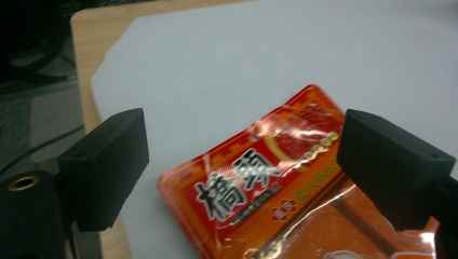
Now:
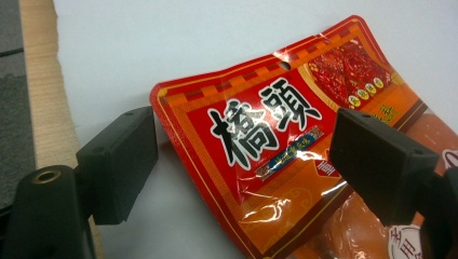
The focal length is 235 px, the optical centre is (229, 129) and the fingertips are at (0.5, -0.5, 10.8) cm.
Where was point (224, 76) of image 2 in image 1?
[207, 156]
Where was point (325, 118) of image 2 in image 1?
[284, 174]
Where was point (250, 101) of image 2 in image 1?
[225, 172]
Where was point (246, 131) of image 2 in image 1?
[222, 193]
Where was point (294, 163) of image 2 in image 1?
[257, 212]
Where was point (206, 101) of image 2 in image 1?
[194, 178]
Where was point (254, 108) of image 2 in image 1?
[228, 176]
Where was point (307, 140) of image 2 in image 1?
[267, 194]
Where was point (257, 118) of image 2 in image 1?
[230, 183]
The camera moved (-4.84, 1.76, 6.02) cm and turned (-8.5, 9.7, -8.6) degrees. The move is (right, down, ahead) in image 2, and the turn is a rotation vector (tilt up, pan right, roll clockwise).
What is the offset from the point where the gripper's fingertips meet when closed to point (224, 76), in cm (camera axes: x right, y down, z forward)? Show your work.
Match in image 1: (207, 156)
Lens distortion: small
Without the rotation = (207, 156) rotated by (8.5, -9.7, 8.6) degrees = (165, 115)
Disparity in x = 165 - 224 = -59 px
Pixels from centre = 165 - 229 = -64 px
Depth = (focal length · move right - pixels from centre · move ahead) / disparity = (235 · (-4.84) - (-64) · 6.02) / (-59) = (-1137.4 - (-385.28)) / (-59) = -752.12 / (-59) = 12.7 cm
Right of the camera = (x - centre x) · depth / focal length = (224 - 229) · 12.7 / 235 = -0.3 cm
Down from the camera = (y - centre y) · depth / focal length = (76 - 129) · 12.7 / 235 = -2.9 cm
From the fingertips = (right, down, depth) - fingertips = (-0.3, -2.9, 12.7) - (0.5, -0.5, 10.8) = (-0.8, -2.4, 1.9) cm
Between the fingers? no
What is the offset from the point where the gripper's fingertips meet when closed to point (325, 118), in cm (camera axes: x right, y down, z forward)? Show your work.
Match in image 1: (284, 174)
Lens distortion: small
Without the rotation = (284, 174) rotated by (8.5, -9.7, 8.6) degrees = (238, 142)
Disparity in x = 238 - 325 = -87 px
Pixels from centre = 238 - 229 = 9 px
Depth = (focal length · move right - pixels from centre · move ahead) / disparity = (235 · (-4.84) - 9 · 6.02) / (-87) = (-1137.4 - 54.18) / (-87) = -1191.58 / (-87) = 13.7 cm
Right of the camera = (x - centre x) · depth / focal length = (325 - 229) · 13.7 / 235 = 5.6 cm
Down from the camera = (y - centre y) · depth / focal length = (118 - 129) · 13.7 / 235 = -0.6 cm
From the fingertips = (right, down, depth) - fingertips = (5.6, -0.6, 13.7) - (0.5, -0.5, 10.8) = (5.1, -0.1, 2.9) cm
Between the fingers? no
